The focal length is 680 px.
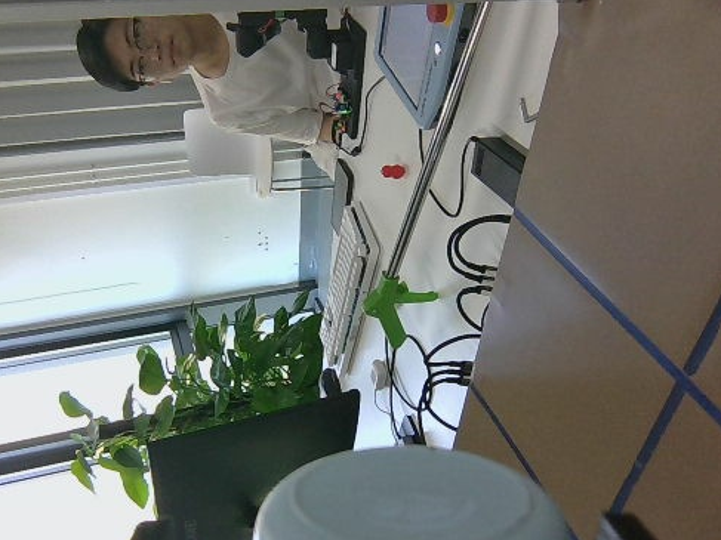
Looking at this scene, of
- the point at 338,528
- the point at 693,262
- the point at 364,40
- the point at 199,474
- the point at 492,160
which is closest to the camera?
the point at 338,528

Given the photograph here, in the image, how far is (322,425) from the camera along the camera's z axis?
103.9 centimetres

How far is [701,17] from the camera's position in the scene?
445 millimetres

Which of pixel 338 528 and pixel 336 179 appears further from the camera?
pixel 336 179

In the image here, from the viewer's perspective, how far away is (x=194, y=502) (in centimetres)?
102.7

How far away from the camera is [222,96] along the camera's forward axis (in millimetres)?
1494

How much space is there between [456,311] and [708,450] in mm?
505

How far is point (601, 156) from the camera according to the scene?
1.804ft

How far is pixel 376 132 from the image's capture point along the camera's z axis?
1.16 meters

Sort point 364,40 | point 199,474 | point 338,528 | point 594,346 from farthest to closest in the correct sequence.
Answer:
point 364,40
point 199,474
point 594,346
point 338,528

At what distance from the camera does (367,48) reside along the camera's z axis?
1.15 meters

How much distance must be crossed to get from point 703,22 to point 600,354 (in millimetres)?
273

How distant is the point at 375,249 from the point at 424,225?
210mm

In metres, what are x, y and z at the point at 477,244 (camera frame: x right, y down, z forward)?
(0.149, -0.032, 0.879)

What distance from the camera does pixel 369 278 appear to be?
1.28 m

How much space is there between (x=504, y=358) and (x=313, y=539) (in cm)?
65.2

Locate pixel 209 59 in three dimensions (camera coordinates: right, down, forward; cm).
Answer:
(-31.1, -43.3, 140.3)

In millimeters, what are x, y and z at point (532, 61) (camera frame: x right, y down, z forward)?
(178, -217, 722)

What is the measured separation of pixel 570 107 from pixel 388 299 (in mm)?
484

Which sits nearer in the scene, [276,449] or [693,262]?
[693,262]

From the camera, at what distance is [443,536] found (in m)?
0.11

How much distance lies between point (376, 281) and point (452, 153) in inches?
16.00

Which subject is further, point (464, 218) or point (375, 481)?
point (464, 218)
